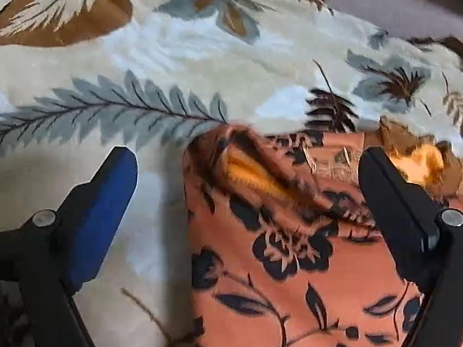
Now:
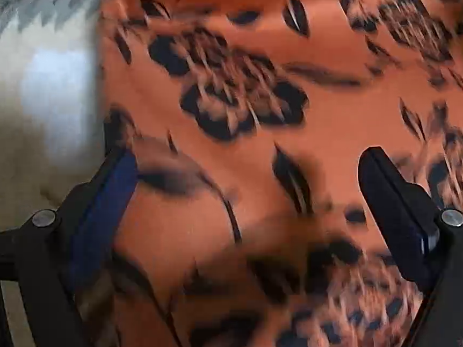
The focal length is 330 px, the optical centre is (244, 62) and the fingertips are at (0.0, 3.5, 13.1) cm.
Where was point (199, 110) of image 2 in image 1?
[264, 257]
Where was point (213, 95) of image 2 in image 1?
[274, 246]
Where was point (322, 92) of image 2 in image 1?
[342, 244]
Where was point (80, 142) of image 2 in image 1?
[157, 259]
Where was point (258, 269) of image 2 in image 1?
out of view
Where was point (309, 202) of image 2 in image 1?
[326, 322]
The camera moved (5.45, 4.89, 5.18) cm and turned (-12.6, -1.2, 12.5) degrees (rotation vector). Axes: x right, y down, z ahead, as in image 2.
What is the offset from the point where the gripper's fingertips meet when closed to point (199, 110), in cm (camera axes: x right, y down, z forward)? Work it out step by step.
Same point in image 1: (264, 257)
Lens distortion: too large to triangulate
Depth ≈ 14.0 cm
Right of the camera = (x - centre x) · depth / focal length = (199 - 244) · 14.0 / 330 = -1.9 cm
Down from the camera = (y - centre y) · depth / focal length = (110 - 62) · 14.0 / 330 = 2.0 cm
Offset = (right, down, depth) - fingertips = (-1.9, 2.0, 14.0) - (0.0, 3.5, 13.1) = (-1.9, -1.5, 0.9) cm
Is that point where the fingertips would close? maybe
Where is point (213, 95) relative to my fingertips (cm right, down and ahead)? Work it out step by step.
Same point in image 1: (274, 246)
Lens distortion: too large to triangulate
Depth ≈ 14.6 cm
Right of the camera = (x - centre x) · depth / focal length = (213 - 244) · 14.6 / 330 = -1.4 cm
Down from the camera = (y - centre y) · depth / focal length = (95 - 62) · 14.6 / 330 = 1.5 cm
Offset = (right, down, depth) - fingertips = (-1.4, 1.5, 14.6) - (0.0, 3.5, 13.1) = (-1.4, -2.0, 1.5) cm
Is that point where the fingertips would close? no
